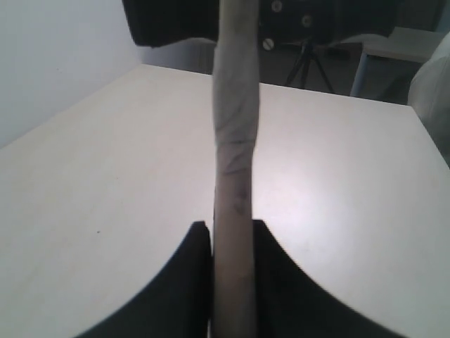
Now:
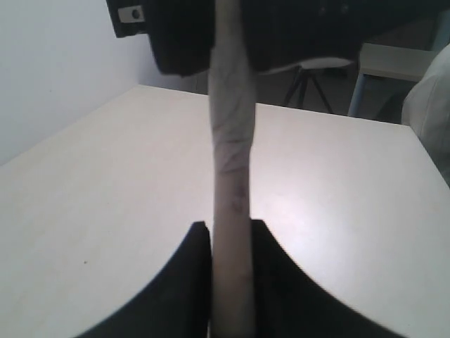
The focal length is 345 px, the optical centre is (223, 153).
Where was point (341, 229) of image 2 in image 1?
[341, 208]
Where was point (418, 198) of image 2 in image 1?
[418, 179]
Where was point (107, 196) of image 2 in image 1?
[114, 174]
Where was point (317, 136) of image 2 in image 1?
[320, 117]
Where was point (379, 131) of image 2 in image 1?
[381, 112]
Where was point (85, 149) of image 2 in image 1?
[91, 128]
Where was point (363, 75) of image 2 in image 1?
[367, 56]
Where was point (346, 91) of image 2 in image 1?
[349, 72]
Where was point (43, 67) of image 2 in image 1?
[48, 45]
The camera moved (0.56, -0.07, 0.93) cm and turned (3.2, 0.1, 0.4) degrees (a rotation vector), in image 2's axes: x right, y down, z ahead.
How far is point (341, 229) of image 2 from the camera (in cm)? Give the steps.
In image 1: (341, 208)
Lens distortion: small
With the camera's turn undone = (341, 208) rotated by (-3.2, -0.1, -0.4) degrees = (342, 227)
Parallax in y = 227 − 229 = -2 px, too small to triangulate
Depth ≈ 46.9 cm
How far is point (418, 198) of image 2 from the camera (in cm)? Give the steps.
In image 1: (418, 179)
Lens distortion: small
With the camera's turn undone = (418, 179) rotated by (-3.2, -0.1, -0.4) degrees = (419, 197)
Parallax in x = 419 − 418 = 1 px, too small to triangulate
Depth ≈ 55.9 cm
